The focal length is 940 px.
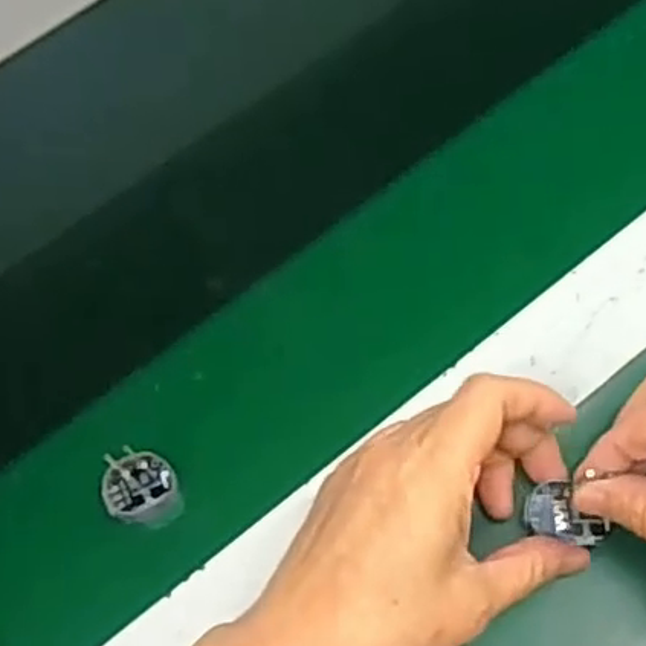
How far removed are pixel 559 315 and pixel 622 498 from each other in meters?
0.106

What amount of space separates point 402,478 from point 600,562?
0.109 meters

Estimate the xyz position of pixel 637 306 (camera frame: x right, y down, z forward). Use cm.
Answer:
(13.8, -0.8, 40.1)

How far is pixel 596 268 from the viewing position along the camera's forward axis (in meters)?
0.415

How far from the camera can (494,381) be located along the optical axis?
1.088 feet

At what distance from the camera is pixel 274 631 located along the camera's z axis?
0.313m

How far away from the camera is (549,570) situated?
0.341m

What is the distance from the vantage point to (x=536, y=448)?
0.363m

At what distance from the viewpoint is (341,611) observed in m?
0.306

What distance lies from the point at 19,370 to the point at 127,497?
1.548 ft

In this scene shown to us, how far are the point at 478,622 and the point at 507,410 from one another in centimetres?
7.6

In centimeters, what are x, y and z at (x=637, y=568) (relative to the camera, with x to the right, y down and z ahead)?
(12.6, 9.9, 36.2)

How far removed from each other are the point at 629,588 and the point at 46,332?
61.4 centimetres

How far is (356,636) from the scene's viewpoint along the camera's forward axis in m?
0.303

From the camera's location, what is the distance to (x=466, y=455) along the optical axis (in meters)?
0.318

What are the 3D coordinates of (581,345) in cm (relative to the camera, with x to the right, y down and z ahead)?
(11.2, 1.0, 39.9)

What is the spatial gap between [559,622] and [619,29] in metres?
0.303

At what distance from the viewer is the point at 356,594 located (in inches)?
12.10
